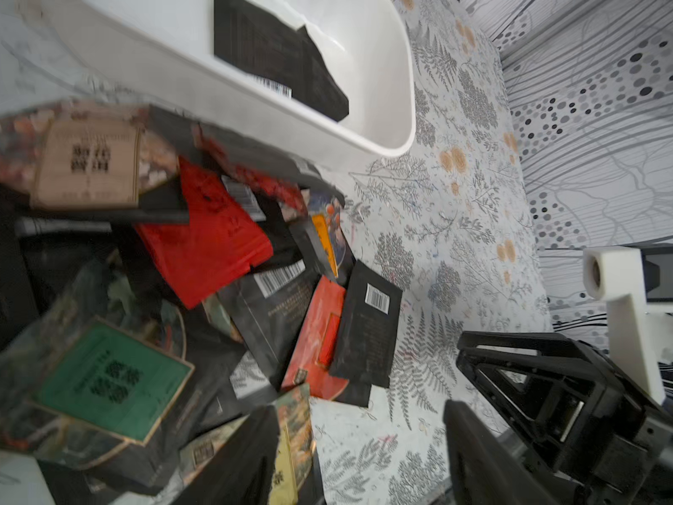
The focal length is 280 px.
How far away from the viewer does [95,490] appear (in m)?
0.136

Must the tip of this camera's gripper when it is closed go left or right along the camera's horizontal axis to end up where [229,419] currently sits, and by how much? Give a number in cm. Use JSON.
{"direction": "left", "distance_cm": 6.9}

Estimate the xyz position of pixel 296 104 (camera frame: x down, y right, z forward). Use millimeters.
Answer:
(-83, -23, 171)

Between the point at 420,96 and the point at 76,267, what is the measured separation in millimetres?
404

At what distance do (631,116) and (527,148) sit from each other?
179 millimetres

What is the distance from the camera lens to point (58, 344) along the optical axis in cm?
13.4

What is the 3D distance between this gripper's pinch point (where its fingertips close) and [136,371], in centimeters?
11.5

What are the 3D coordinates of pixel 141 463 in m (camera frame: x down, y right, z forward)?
(0.095, -0.093, 0.142)

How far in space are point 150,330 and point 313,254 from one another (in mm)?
107

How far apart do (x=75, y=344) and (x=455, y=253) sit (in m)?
0.364

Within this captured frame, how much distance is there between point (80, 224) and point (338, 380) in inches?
7.25

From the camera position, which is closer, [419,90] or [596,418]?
[596,418]

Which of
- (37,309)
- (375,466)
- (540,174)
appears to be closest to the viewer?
(37,309)

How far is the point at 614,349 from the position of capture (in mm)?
182

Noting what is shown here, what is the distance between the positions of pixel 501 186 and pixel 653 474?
447 mm

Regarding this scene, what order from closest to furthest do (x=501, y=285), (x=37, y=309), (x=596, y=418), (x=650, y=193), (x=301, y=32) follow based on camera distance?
(x=37, y=309), (x=596, y=418), (x=301, y=32), (x=501, y=285), (x=650, y=193)

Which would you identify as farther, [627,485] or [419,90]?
[419,90]

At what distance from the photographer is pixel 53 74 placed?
16.2 cm

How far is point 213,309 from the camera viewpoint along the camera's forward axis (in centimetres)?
17.6

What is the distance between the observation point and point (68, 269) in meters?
0.145

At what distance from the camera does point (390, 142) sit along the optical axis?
250 millimetres

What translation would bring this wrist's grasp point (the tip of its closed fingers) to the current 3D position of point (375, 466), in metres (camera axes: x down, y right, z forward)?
(0.116, 0.026, 0.140)

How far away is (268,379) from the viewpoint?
7.74 inches

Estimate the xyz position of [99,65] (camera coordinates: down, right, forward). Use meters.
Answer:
(-0.094, -0.127, 0.163)

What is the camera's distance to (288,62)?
0.797ft

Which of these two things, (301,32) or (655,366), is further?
(301,32)

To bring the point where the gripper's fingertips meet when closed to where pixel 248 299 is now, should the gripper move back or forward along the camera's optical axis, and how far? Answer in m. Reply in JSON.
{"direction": "forward", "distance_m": 0.090}
